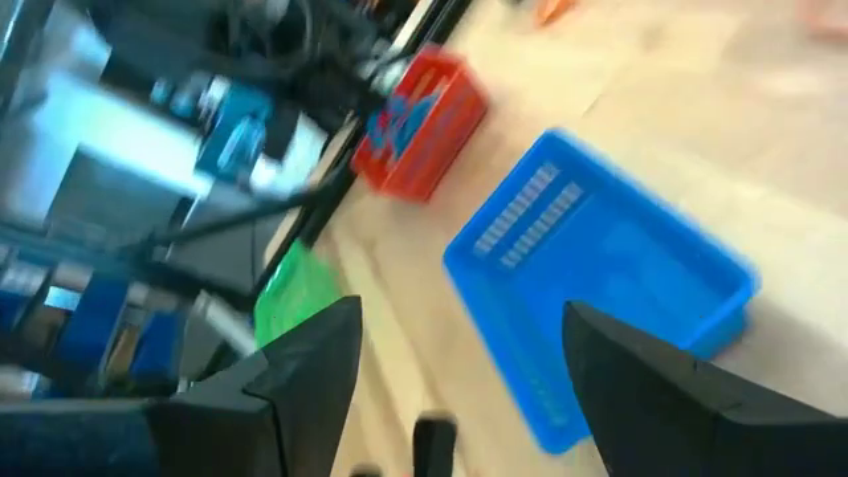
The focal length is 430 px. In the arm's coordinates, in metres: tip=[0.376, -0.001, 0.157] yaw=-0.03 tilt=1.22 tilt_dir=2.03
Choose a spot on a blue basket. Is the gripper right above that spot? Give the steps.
Blue basket: pixel (570, 237)
Going straight down, the gripper lands at: (736, 414)
Offset right in the picture ≈ -0.054 m
Offset up in the picture ≈ 0.123 m
Picture right, in the arm's axes = (cos(yaw), sin(yaw)) = (cos(-0.03), sin(-0.03)) = (1.000, -0.030)
Picture up, in the arm's axes = (-sin(yaw), cos(yaw)) = (0.030, 1.000)
Move = offset right × picture right + offset up × picture up = -0.054 × (1.000, -0.030) + 0.123 × (0.030, 1.000) = (-0.050, 0.125) m
New position = tip + move = (0.376, -0.001) + (-0.050, 0.125) = (0.326, 0.124) m
Length of the move = √((-0.050)² + 0.125²) = 0.135 m
Lined up (within 0.02 m)? 0.135 ≥ 0.02, so no
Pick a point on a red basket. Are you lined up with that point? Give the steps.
Red basket: pixel (404, 176)
Going straight down, the gripper lands at: (736, 414)
Offset right in the picture ≈ -0.183 m
Offset up in the picture ≈ 0.248 m
Picture right, in the arm's axes = (cos(yaw), sin(yaw)) = (cos(-0.03), sin(-0.03)) = (1.000, -0.030)
Picture up, in the arm's axes = (-sin(yaw), cos(yaw)) = (0.030, 1.000)
Move = offset right × picture right + offset up × picture up = -0.183 × (1.000, -0.030) + 0.248 × (0.030, 1.000) = (-0.176, 0.253) m
New position = tip + move = (0.376, -0.001) + (-0.176, 0.253) = (0.200, 0.252) m
Length of the move = √((-0.176)² + 0.253²) = 0.308 m
Lined up (within 0.02 m)? 0.308 ≥ 0.02, so no
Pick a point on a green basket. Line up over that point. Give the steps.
Green basket: pixel (310, 280)
Going straight down, the gripper lands at: (736, 414)
Offset right in the picture ≈ -0.346 m
Offset up in the picture ≈ 0.202 m
Picture right, in the arm's axes = (cos(yaw), sin(yaw)) = (cos(-0.03), sin(-0.03)) = (1.000, -0.030)
Picture up, in the arm's axes = (-sin(yaw), cos(yaw)) = (0.030, 1.000)
Move = offset right × picture right + offset up × picture up = -0.346 × (1.000, -0.030) + 0.202 × (0.030, 1.000) = (-0.340, 0.212) m
New position = tip + move = (0.376, -0.001) + (-0.340, 0.212) = (0.036, 0.211) m
Length of the move = √((-0.340)² + 0.212²) = 0.401 m
Already lined up (within 0.02 m)? 0.401 ≥ 0.02, so no
